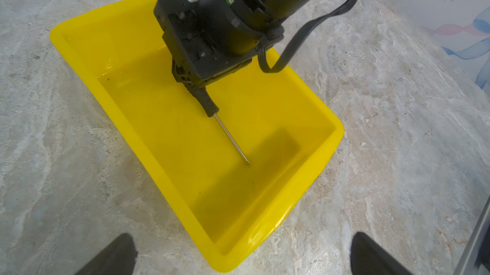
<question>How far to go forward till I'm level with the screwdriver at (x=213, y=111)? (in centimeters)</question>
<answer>18.2</answer>
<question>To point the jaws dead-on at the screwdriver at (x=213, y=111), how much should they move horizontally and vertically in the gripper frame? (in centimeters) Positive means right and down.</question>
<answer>[-3.4, 3.0]</answer>
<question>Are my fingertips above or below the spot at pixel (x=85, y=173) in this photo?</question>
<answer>below</answer>
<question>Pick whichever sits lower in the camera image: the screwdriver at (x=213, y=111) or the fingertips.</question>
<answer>the fingertips</answer>
